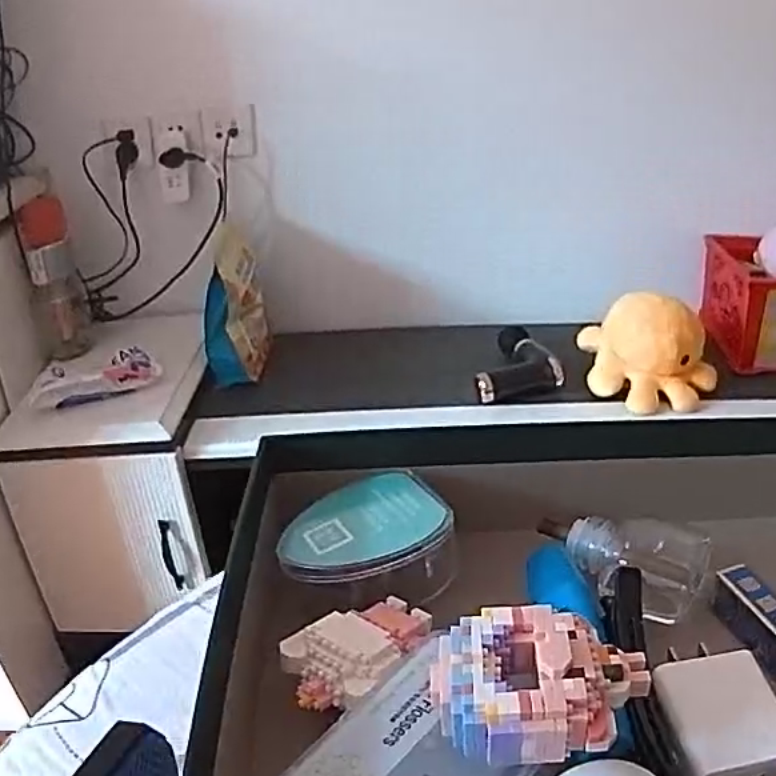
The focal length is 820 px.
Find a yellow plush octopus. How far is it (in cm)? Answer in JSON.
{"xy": [647, 355], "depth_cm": 111.5}
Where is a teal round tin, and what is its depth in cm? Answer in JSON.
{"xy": [368, 528], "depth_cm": 32.3}
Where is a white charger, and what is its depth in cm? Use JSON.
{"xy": [723, 712], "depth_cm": 26.3}
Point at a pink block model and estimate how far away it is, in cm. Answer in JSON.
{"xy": [528, 680], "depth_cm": 23.3}
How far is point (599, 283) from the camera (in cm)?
136.1
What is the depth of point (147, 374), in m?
1.077
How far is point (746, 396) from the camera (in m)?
1.178
